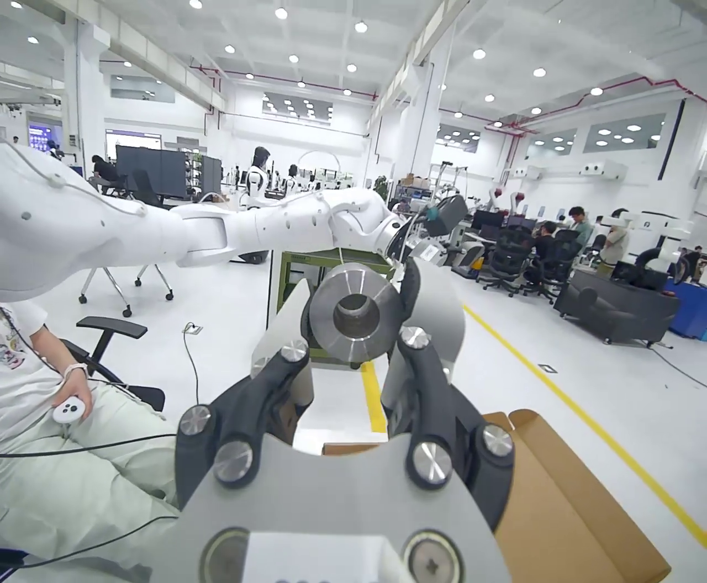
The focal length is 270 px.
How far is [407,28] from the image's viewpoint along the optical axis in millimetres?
3949

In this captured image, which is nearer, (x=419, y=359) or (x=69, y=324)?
(x=419, y=359)

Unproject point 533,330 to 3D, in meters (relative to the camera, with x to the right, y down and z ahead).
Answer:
(1.862, 0.500, 2.500)

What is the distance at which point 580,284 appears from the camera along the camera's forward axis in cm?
255.3

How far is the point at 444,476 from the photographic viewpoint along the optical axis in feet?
0.173

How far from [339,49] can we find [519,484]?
20.705 feet

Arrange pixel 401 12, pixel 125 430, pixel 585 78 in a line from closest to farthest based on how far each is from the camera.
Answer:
1. pixel 125 430
2. pixel 401 12
3. pixel 585 78

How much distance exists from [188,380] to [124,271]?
1.869 m

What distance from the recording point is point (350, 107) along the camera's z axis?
5859 millimetres

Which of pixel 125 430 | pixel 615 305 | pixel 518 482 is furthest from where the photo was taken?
pixel 615 305

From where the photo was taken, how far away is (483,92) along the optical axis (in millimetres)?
5222

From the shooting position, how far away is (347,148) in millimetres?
6015

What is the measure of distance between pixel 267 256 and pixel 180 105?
15.711ft

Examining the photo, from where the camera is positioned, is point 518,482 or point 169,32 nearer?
point 518,482

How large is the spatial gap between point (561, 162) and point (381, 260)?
20.160 feet

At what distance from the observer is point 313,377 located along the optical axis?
162.3cm

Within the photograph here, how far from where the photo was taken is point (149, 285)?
2.461 metres

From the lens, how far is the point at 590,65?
3.739 metres

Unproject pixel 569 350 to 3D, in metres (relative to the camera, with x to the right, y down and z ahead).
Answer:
(2.012, 0.628, 2.231)

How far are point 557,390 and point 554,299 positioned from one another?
6.653 ft

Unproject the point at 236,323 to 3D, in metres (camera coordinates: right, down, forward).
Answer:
(-0.855, 0.342, 2.090)

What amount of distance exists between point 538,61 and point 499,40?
883mm

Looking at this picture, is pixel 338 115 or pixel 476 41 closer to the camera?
pixel 476 41
